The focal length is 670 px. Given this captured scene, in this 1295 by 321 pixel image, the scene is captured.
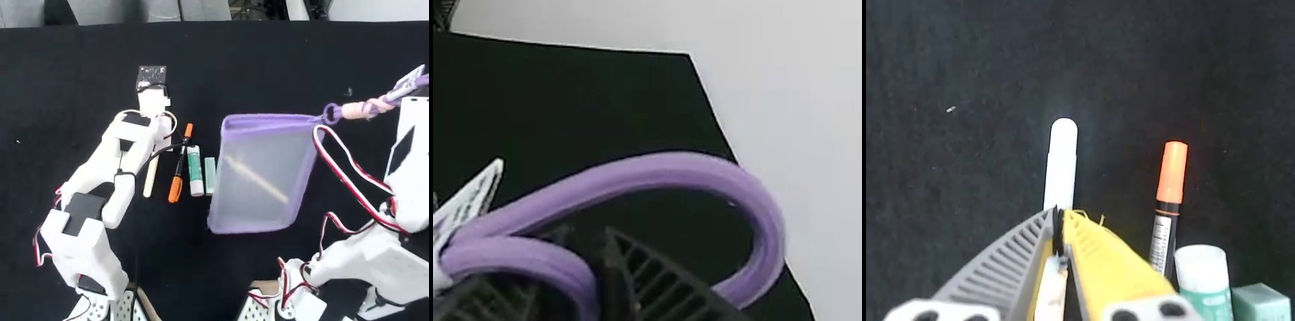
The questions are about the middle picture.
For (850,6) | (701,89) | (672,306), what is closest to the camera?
(672,306)

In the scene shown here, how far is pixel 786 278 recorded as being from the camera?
1.962 ft

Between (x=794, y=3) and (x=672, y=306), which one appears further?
(x=794, y=3)

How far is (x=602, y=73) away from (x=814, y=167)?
0.213 m

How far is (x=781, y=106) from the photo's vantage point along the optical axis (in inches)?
24.70

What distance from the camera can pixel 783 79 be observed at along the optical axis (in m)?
0.626

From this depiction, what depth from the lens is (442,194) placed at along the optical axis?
0.475 metres

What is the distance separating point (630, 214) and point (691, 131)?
0.445 ft

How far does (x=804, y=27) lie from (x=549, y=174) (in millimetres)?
266

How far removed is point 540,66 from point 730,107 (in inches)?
7.89

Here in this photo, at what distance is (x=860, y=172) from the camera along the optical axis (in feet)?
1.829

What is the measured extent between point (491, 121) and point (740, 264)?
0.240 m

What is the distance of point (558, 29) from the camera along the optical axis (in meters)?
0.992

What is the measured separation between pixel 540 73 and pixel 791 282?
0.287 metres

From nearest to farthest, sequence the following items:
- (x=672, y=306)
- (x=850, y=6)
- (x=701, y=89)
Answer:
1. (x=672, y=306)
2. (x=850, y=6)
3. (x=701, y=89)

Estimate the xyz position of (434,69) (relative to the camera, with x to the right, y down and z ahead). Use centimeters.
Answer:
(-17.3, -7.4, 53.8)

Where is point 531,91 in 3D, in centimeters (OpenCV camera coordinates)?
(-10.0, -6.0, 57.6)

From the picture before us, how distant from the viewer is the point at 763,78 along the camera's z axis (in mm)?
647

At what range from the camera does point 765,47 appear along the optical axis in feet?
2.111

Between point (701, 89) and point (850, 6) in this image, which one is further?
point (701, 89)

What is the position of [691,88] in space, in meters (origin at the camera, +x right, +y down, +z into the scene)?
(0.045, -0.074, 0.689)

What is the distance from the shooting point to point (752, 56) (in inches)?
25.93
